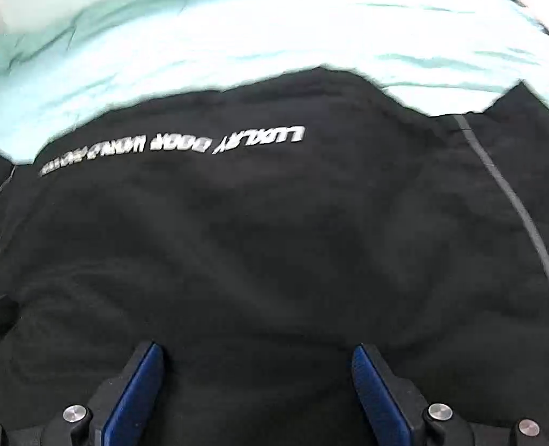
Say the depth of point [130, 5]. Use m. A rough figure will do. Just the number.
0.74

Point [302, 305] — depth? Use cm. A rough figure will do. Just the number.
12

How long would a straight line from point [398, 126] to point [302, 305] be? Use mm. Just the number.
123

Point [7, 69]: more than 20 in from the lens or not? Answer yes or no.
yes

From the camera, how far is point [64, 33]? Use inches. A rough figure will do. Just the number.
31

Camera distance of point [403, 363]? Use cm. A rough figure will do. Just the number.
10

